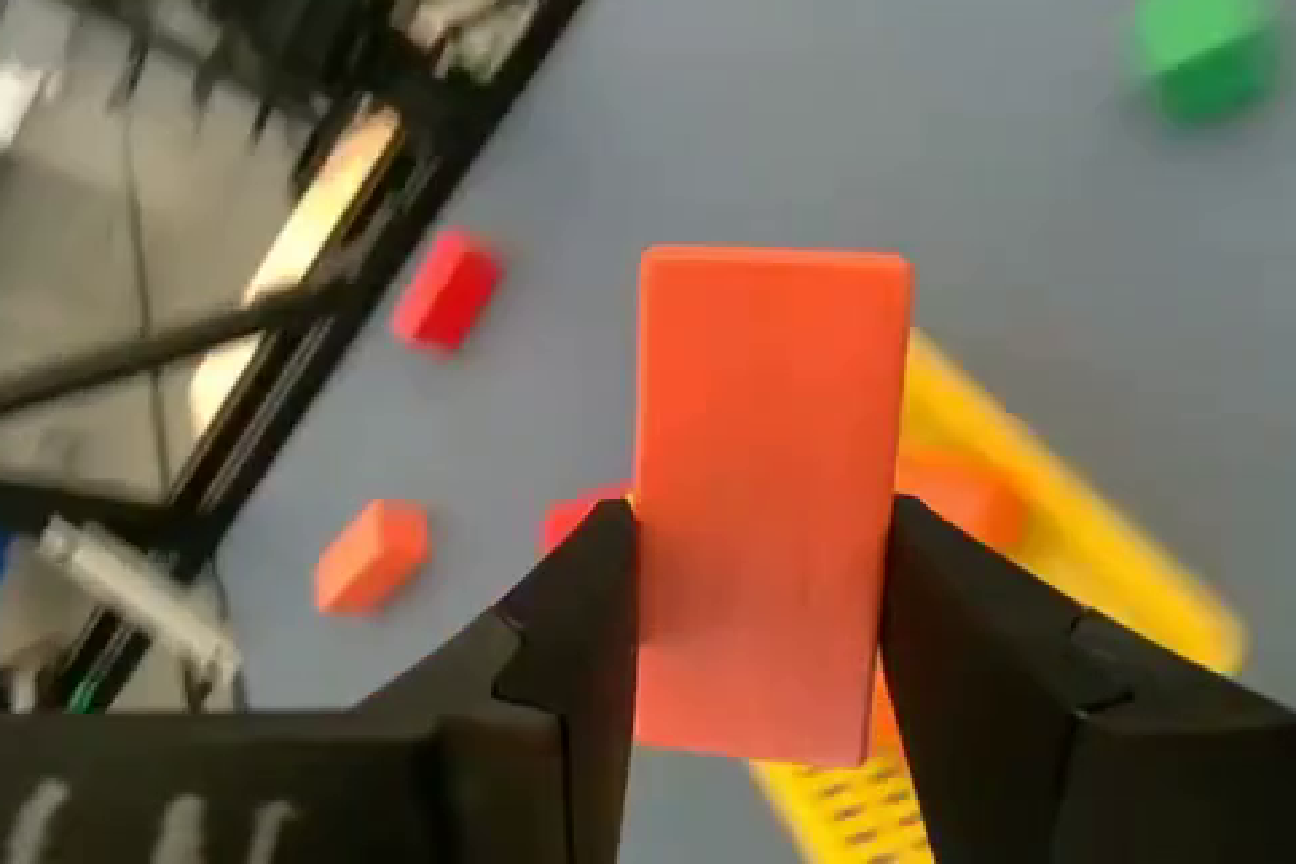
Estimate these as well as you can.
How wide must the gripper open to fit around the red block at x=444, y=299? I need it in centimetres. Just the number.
3.9
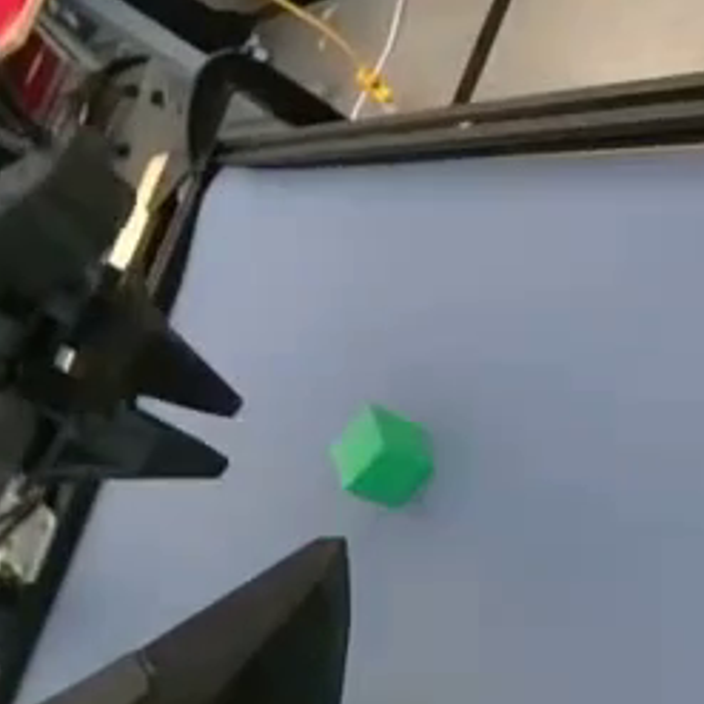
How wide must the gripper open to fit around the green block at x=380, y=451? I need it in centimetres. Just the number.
4.1
